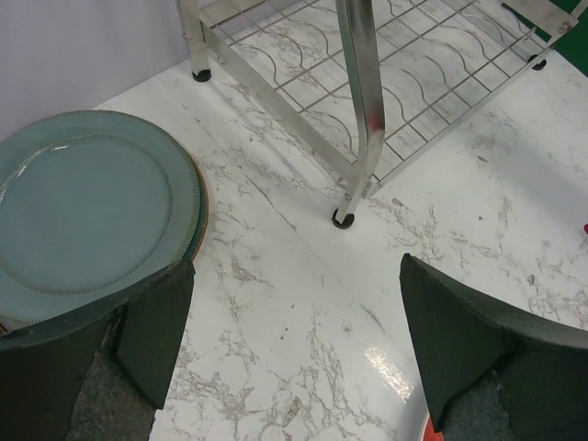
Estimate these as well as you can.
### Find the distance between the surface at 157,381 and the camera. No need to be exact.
Estimated at 112 millimeters.

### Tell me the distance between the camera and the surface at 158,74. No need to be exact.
Looks like 454 millimeters.

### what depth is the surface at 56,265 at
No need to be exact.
329 millimeters from the camera.

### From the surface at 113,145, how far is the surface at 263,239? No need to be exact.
It's about 187 millimeters.

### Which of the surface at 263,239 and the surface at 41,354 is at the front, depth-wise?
The surface at 41,354 is closest.

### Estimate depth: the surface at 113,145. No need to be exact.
378 millimeters.

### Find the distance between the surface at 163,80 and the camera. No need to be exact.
The surface at 163,80 sits about 451 millimeters away.

